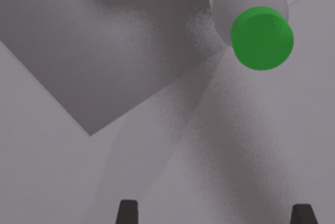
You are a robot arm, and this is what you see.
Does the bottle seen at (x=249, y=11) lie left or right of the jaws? Right
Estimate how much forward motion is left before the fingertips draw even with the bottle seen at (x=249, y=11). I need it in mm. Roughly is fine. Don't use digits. One hundred seventeen millimetres
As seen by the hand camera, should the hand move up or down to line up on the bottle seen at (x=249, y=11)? Up
